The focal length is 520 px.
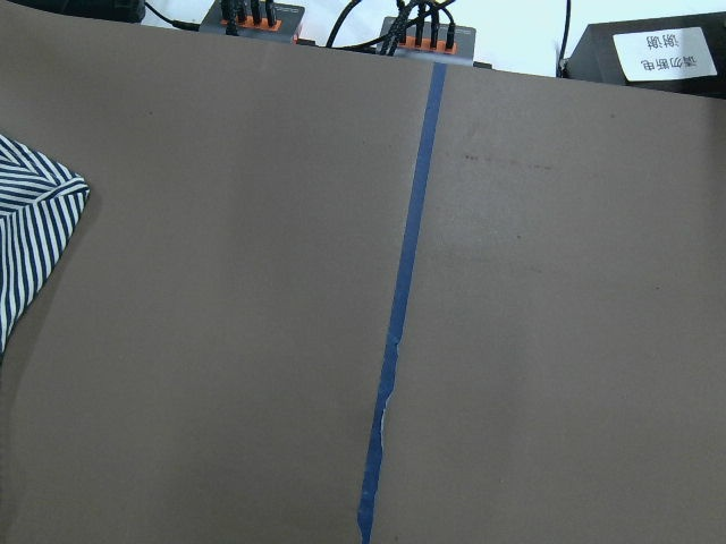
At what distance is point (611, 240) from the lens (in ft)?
1.230

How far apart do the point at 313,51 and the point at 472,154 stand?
153 millimetres

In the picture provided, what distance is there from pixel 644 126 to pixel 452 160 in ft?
0.493

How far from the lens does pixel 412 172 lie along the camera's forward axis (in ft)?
1.283

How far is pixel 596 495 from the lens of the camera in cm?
33.0

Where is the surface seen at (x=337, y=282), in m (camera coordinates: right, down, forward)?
(-0.019, 0.009, 0.370)

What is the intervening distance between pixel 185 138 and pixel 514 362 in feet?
0.960

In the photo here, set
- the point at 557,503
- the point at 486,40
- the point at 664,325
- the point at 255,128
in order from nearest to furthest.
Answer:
1. the point at 557,503
2. the point at 664,325
3. the point at 255,128
4. the point at 486,40

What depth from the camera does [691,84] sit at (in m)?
0.432

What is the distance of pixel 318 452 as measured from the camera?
34.0 cm

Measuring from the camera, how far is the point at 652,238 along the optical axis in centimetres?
37.5

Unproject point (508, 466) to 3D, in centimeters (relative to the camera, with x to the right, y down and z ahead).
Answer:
(9.2, 12.6, 33.5)

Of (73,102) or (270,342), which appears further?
(73,102)

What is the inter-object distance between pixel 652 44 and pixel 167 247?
1.423 ft

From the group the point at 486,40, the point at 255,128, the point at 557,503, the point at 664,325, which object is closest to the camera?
the point at 557,503

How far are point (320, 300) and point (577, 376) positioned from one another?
0.594ft

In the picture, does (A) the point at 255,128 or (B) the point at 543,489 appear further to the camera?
(A) the point at 255,128

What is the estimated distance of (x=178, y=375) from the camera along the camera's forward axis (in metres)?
0.355

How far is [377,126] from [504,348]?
190mm

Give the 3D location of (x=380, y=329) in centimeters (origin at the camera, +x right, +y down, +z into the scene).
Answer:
(1.1, 4.1, 36.0)

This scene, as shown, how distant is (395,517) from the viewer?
12.93 inches

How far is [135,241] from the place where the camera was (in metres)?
0.381

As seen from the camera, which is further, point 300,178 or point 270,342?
point 300,178
